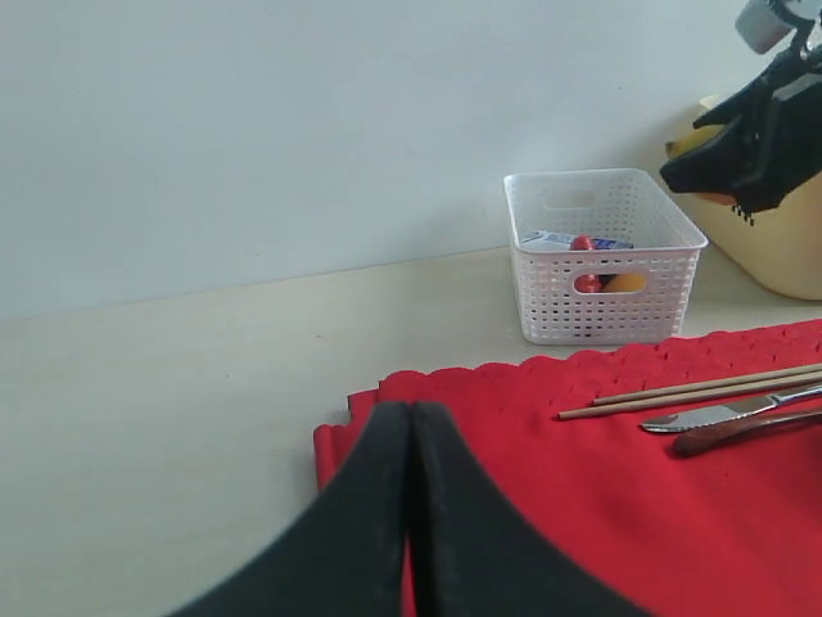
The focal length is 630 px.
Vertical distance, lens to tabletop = 30.0 cm
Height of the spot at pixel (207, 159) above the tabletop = 14.6 cm
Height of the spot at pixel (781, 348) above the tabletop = 1.7 cm
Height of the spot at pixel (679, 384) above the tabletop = 1.6 cm
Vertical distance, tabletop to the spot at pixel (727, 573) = 1.7 cm
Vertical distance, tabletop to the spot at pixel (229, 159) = 14.4 cm
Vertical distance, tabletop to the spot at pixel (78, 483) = 0.0 cm
